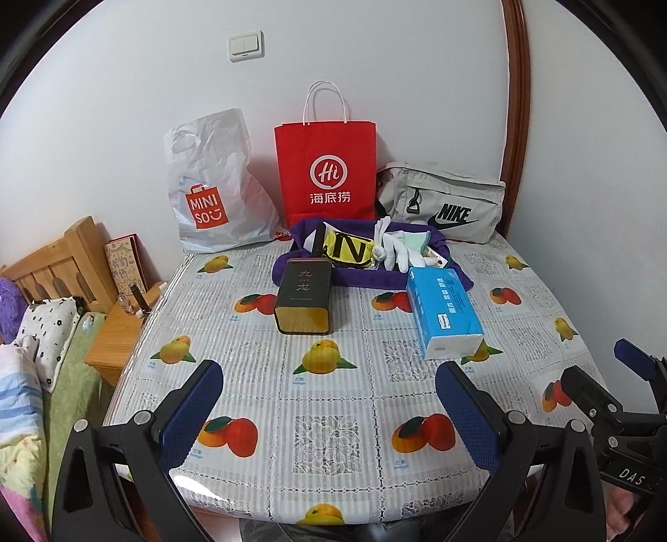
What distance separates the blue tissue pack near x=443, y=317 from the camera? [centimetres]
33.6cm
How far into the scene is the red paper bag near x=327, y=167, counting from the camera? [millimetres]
541mm
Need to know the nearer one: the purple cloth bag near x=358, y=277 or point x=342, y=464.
Point x=342, y=464
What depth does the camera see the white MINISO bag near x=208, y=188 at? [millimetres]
455mm
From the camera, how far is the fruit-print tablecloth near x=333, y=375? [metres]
0.338m
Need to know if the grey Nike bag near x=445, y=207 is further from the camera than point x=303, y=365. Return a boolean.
True
